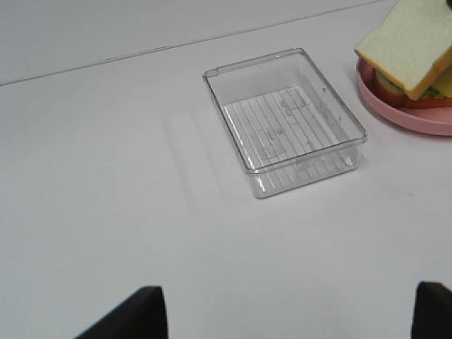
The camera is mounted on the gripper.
So is the sandwich seen at (426,63) left of the fingers, or right of them?
Answer:
right
Robot, how far forward along the gripper's axis is the sandwich seen at (426,63) from your fingertips? (in meters)
Answer:
0.408
Which direction along the image's vertical axis must the gripper shift to point at the sandwich seen at (426,63)?
Answer:
up
